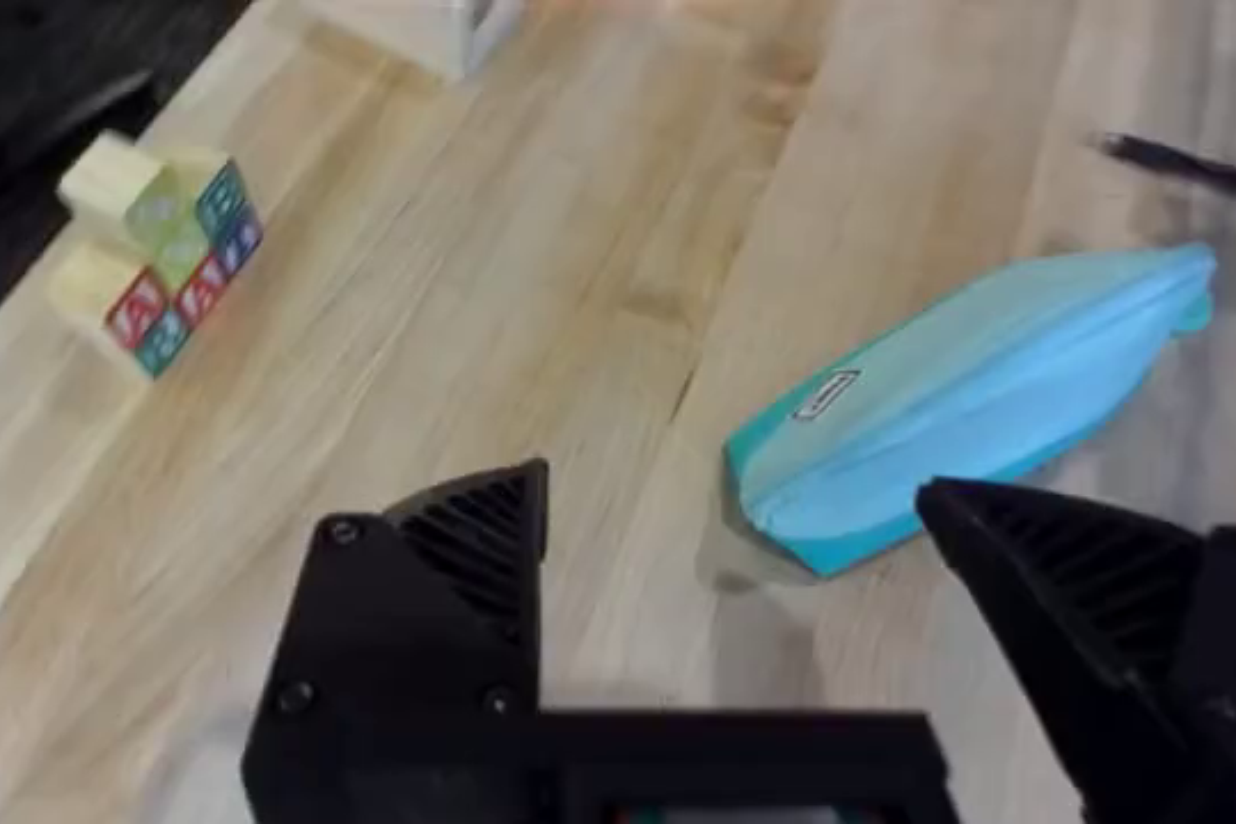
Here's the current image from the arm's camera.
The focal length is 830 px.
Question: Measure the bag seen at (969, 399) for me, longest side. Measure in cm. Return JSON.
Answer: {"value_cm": 22.2}

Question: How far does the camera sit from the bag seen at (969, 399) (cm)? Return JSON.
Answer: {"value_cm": 31.3}

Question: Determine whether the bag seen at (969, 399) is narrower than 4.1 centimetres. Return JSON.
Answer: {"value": false}

